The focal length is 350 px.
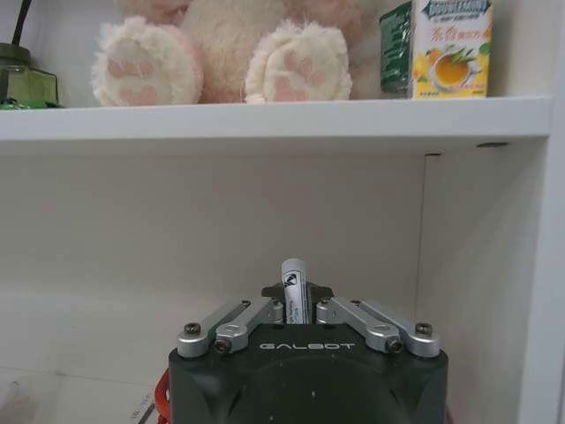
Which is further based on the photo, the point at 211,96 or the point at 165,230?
the point at 165,230

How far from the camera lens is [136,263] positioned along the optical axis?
415 mm

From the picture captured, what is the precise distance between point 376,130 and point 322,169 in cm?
20.6

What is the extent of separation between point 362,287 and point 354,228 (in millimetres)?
68

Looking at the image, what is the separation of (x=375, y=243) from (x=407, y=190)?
0.212 feet

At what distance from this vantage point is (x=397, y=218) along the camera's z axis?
14.20 inches

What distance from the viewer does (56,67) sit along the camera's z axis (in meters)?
0.383

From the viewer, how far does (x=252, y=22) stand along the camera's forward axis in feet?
0.878

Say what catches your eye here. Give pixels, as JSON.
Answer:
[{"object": "pen", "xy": [293, 287]}]

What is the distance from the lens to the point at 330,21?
0.920 feet

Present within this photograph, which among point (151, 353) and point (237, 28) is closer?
point (237, 28)

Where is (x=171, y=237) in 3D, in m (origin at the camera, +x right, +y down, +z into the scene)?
(-0.124, 0.026, 0.404)

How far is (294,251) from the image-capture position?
0.384 metres

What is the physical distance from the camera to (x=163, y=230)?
40.4 cm

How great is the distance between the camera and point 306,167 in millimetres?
366

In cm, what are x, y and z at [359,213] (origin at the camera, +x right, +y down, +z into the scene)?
(8.8, -0.2, 36.6)

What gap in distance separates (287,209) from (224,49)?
0.570ft

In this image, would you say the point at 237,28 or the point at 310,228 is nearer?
the point at 237,28
